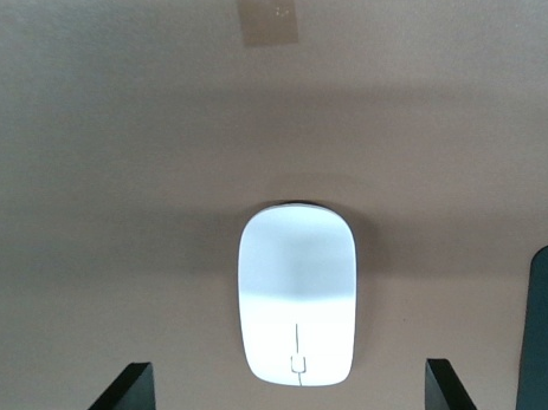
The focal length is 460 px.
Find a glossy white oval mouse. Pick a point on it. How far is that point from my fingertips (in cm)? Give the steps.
Where the fingertips would meet: at (292, 369), depth ≈ 16.4 cm
Glossy white oval mouse: at (297, 295), depth ≈ 23.3 cm
Ahead = object depth − fingertip depth = 23.3 − 16.4 = 6.9 cm
Right of the fingertips ≈ -0.1 cm
Down from the fingertips ≈ -1.2 cm
Total distance = √(ahead² + right² + down²) = √(6.9² + (-0.1)² + (-1.2)²) = 7.0 cm
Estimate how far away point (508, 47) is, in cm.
19.5
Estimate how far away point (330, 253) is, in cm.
22.7
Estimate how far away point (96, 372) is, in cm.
27.8
